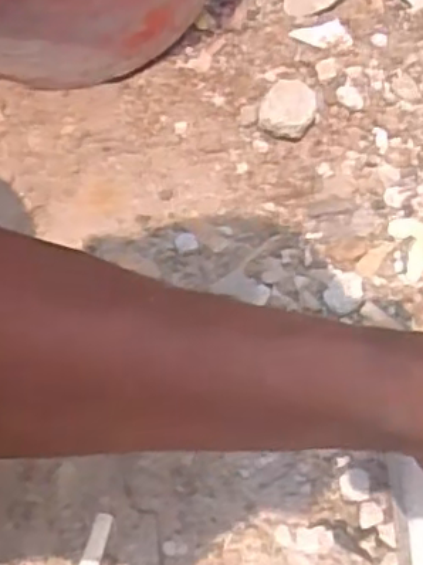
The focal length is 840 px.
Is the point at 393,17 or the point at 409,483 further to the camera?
the point at 393,17

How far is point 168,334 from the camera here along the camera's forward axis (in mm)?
285

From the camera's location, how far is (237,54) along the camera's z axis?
1.838 feet

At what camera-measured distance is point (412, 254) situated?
50.2 cm

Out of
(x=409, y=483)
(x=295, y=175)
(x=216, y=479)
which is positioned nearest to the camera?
(x=409, y=483)

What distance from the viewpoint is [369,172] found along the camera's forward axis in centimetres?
51.7

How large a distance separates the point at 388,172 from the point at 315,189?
0.05m

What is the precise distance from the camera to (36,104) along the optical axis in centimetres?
56.1

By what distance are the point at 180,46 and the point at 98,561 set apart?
320mm

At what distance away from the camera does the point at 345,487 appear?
0.46m

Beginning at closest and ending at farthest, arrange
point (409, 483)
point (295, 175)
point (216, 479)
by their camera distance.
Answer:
point (409, 483)
point (216, 479)
point (295, 175)

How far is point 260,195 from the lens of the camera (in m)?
0.52

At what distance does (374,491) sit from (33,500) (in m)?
0.18

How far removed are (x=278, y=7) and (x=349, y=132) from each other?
111 mm

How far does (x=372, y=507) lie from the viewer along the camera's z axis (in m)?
0.46

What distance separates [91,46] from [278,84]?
0.393 ft

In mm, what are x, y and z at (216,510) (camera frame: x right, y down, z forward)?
(4, 119, 467)

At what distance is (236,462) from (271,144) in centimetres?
19.6

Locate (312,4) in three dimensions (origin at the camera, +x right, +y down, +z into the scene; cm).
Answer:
(6.9, -18.9, 55.3)

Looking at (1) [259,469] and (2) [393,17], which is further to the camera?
(2) [393,17]

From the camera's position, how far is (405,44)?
549 millimetres

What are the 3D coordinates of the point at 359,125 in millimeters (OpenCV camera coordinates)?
(95, -101, 528)
